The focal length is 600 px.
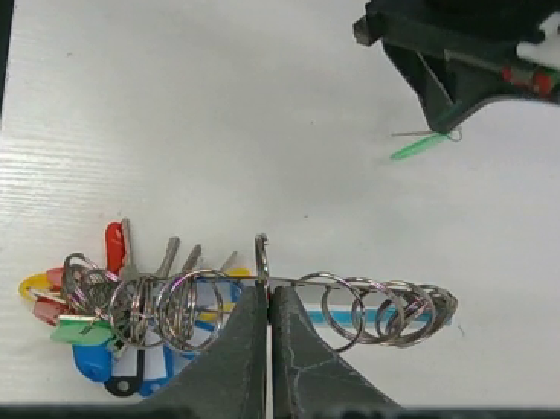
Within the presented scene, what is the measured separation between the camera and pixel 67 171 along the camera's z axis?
1.115 feet

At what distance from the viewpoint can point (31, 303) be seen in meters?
0.317

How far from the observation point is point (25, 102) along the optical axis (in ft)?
1.116

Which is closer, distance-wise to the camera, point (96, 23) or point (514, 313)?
point (96, 23)

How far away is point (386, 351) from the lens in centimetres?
38.8

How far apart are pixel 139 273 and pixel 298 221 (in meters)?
0.107

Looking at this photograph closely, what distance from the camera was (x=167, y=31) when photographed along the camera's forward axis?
38.2cm

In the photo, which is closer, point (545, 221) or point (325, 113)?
point (325, 113)

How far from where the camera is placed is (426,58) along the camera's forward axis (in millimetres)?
288

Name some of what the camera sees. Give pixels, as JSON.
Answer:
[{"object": "thin keyring", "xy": [263, 259]}]

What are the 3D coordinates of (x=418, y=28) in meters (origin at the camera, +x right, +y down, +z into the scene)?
(0.057, -0.074, 0.245)

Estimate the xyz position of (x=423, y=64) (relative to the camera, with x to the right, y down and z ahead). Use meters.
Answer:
(0.071, -0.072, 0.297)

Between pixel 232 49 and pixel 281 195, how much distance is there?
0.102 m

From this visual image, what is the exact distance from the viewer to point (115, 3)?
373 millimetres

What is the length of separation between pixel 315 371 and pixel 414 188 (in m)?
0.348

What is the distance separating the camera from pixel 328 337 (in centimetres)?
37.4

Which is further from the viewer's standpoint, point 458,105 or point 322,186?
point 322,186
